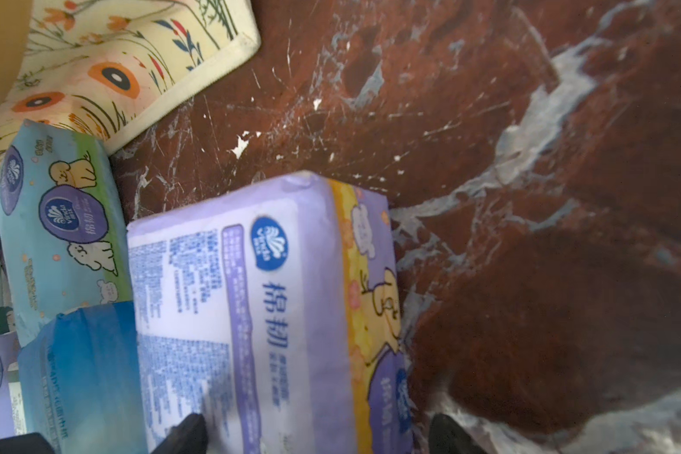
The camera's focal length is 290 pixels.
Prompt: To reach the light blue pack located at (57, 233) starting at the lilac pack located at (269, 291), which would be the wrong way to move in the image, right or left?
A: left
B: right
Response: B

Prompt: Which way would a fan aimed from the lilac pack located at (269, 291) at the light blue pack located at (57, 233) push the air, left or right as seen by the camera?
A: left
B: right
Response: A

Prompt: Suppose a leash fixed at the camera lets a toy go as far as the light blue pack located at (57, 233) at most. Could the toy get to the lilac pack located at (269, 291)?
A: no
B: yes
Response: B

